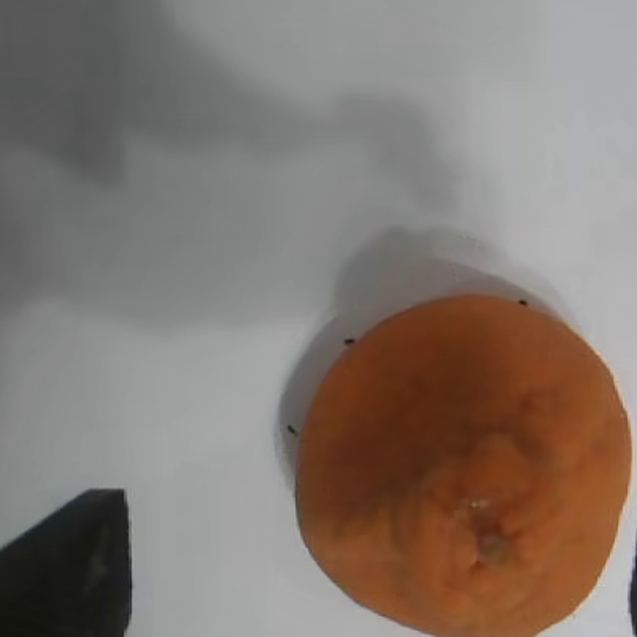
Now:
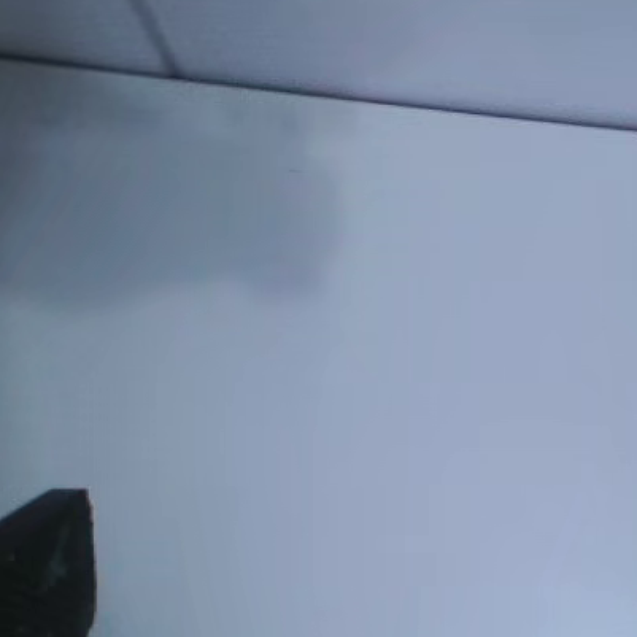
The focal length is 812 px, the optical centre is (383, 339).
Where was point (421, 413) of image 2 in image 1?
out of view
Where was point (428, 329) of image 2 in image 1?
out of view
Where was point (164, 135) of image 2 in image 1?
out of view
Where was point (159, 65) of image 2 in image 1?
out of view
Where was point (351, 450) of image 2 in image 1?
out of view
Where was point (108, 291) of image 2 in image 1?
out of view
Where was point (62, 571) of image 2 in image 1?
on the gripper
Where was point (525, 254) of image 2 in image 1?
out of view
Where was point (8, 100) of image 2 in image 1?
out of view
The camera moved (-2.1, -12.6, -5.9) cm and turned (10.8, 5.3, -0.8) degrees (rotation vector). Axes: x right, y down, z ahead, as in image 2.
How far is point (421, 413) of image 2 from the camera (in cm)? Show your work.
In image 1: out of view, so can't triangulate
Depth by eye ≈ 29.8 cm
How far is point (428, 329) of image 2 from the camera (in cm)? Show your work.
In image 1: out of view, so can't triangulate
Depth by eye ≈ 30.0 cm
